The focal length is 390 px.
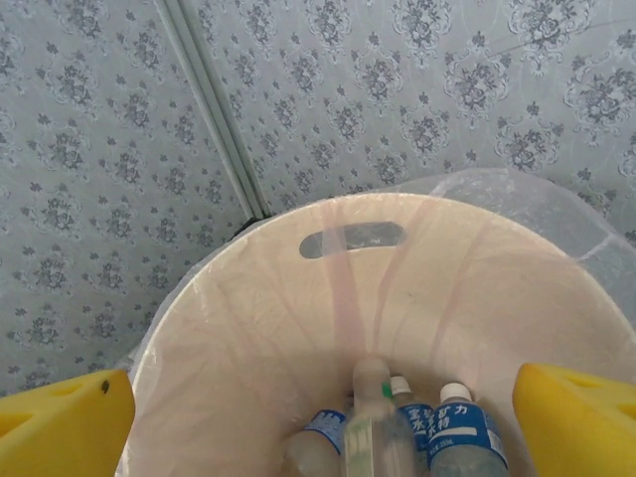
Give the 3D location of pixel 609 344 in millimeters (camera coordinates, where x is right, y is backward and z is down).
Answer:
(143, -189, 52)

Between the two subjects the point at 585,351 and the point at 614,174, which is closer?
the point at 585,351

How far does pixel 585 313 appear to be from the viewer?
20.7 cm

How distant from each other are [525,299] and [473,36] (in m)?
0.260

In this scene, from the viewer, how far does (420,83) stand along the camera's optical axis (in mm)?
435

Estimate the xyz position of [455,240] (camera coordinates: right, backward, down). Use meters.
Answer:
(0.102, -0.289, 0.002)

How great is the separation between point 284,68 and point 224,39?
0.114m

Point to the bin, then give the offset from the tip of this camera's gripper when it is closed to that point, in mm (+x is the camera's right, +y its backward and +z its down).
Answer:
(249,329), offset (-58, -226, 39)

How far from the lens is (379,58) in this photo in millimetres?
445

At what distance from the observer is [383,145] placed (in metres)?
0.525

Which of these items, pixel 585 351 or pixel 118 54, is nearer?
pixel 585 351

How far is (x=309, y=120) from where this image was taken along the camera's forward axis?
1.896 feet

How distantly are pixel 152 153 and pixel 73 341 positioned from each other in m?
0.317

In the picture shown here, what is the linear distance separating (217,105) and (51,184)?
0.920 ft

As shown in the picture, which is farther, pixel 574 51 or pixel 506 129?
pixel 506 129

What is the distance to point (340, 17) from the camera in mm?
440

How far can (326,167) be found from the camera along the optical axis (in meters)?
0.623

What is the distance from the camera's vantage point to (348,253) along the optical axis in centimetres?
33.3
